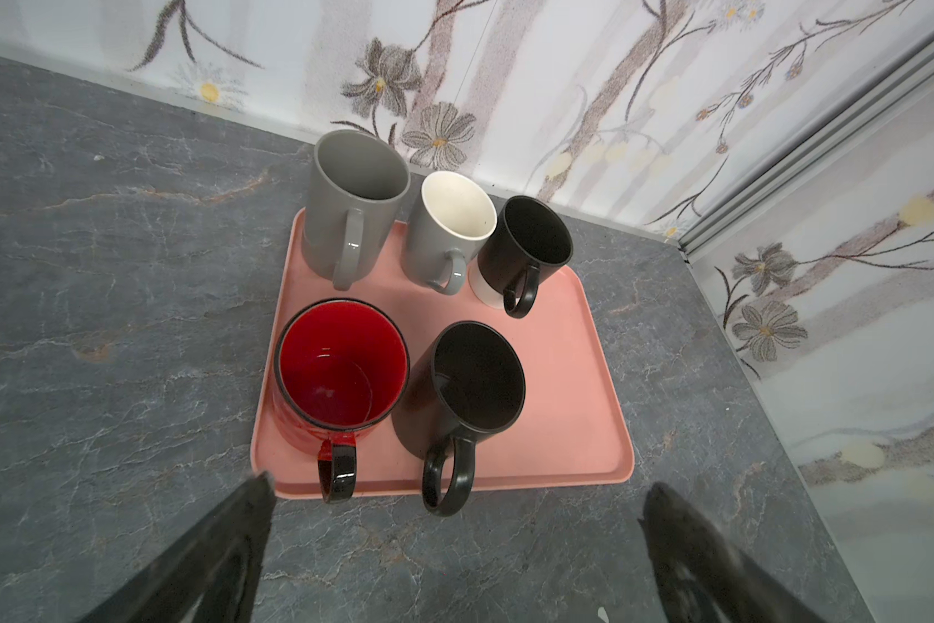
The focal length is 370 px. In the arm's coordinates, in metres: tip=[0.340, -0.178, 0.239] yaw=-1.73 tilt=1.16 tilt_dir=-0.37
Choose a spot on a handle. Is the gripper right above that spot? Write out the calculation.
Handle: at (446, 505)
Where the gripper would land: (309, 555)
Gap right in the picture ≈ 0.075 m
Gap up in the picture ≈ 0.024 m
Picture right, in the arm's axes = (cos(yaw), sin(yaw)) = (cos(-1.73), sin(-1.73)) = (-0.159, -0.987)
Picture up, in the arm's axes = (-sin(yaw), cos(yaw)) = (0.987, -0.159)
Move = gap right · picture right + gap up · picture up = 0.075 · (-0.159, -0.987) + 0.024 · (0.987, -0.159) = (0.012, -0.078) m
Goal = tip + move = (0.340, -0.178) + (0.012, -0.078) = (0.352, -0.256) m
Length of the move = √(0.012² + (-0.078)²) = 0.079 m
Lined up (within 0.02 m)? 0.079 ≥ 0.02, so no
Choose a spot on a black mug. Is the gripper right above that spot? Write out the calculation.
Black mug: at (524, 264)
Where the gripper would land: (309, 555)
Gap right in the picture ≈ 0.144 m
Gap up in the picture ≈ 0.222 m
Picture right, in the arm's axes = (cos(yaw), sin(yaw)) = (cos(-1.73), sin(-1.73)) = (-0.159, -0.987)
Picture up, in the arm's axes = (-sin(yaw), cos(yaw)) = (0.987, -0.159)
Move = gap right · picture right + gap up · picture up = 0.144 · (-0.159, -0.987) + 0.222 · (0.987, -0.159) = (0.196, -0.177) m
Goal = tip + move = (0.340, -0.178) + (0.196, -0.177) = (0.536, -0.355) m
Length of the move = √(0.196² + (-0.177)²) = 0.264 m
Lined up (within 0.02 m)? 0.264 ≥ 0.02, so no
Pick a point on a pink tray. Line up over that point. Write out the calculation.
Pink tray: at (565, 445)
Where the gripper would land: (309, 555)
Gap right in the picture ≈ 0.237 m
Gap up in the picture ≈ 0.092 m
Picture right, in the arm's axes = (cos(yaw), sin(yaw)) = (cos(-1.73), sin(-1.73)) = (-0.159, -0.987)
Picture up, in the arm's axes = (-sin(yaw), cos(yaw)) = (0.987, -0.159)
Move = gap right · picture right + gap up · picture up = 0.237 · (-0.159, -0.987) + 0.092 · (0.987, -0.159) = (0.053, -0.249) m
Goal = tip + move = (0.340, -0.178) + (0.053, -0.249) = (0.393, -0.427) m
Length of the move = √(0.053² + (-0.249)²) = 0.255 m
Already lined up (within 0.02 m)? 0.255 ≥ 0.02, so no
